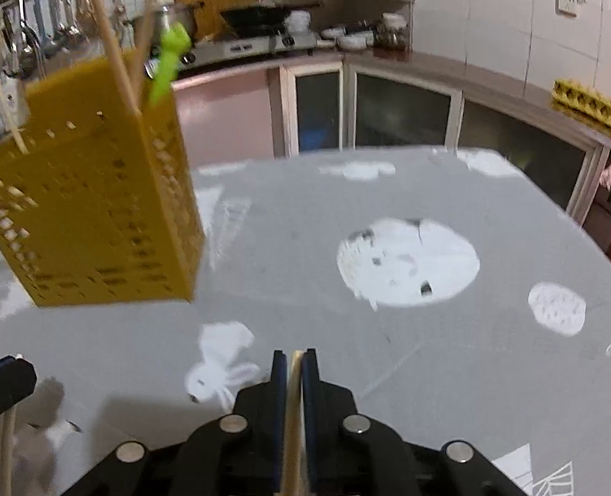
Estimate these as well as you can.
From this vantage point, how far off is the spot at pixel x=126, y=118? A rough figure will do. The spot at pixel x=126, y=118 sits about 14 centimeters away.
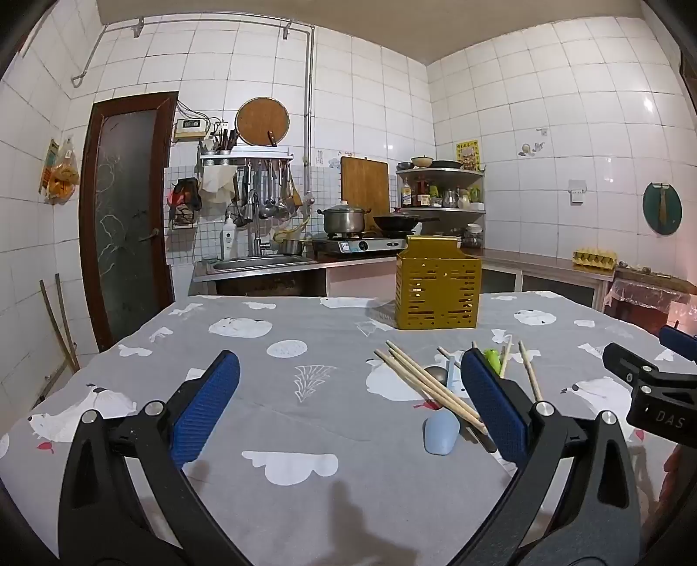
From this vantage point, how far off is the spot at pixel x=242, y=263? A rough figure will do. The spot at pixel x=242, y=263 sits about 136 centimeters away.
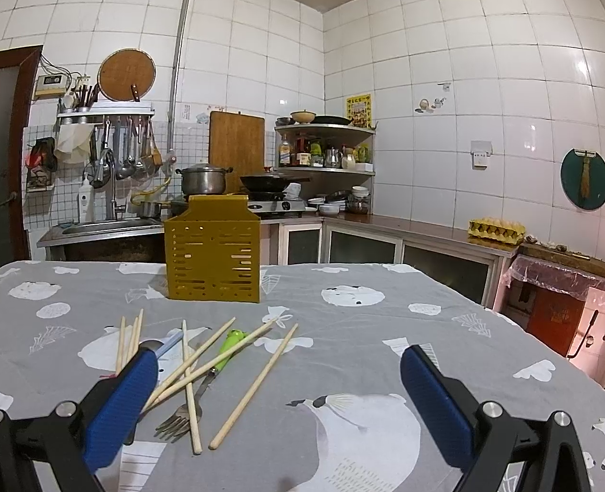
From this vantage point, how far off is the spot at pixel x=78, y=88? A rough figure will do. The spot at pixel x=78, y=88 sits about 112 centimeters away.
